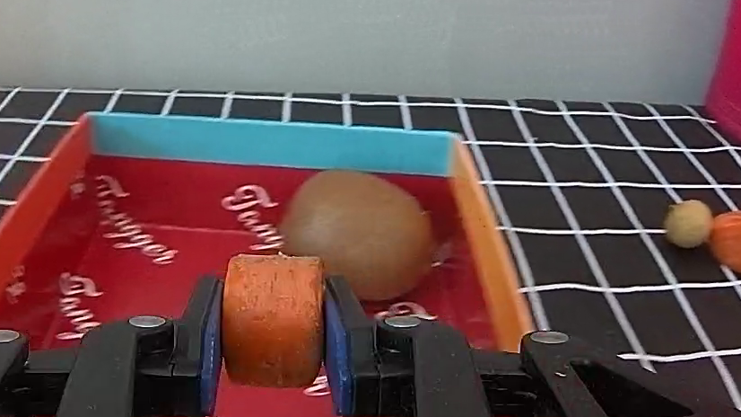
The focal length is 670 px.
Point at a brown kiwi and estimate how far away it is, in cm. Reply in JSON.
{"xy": [370, 234], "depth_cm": 25.6}
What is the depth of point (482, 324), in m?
0.221
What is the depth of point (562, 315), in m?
0.266
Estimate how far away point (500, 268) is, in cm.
21.1
